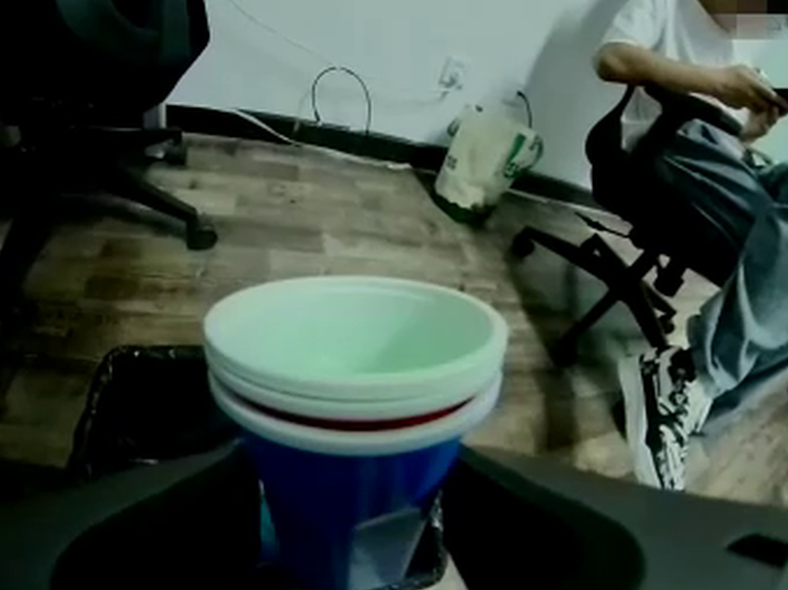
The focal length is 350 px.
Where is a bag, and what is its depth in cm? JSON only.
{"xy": [490, 150], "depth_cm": 95.3}
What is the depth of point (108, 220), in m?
0.712
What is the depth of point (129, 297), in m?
0.603
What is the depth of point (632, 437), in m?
0.442
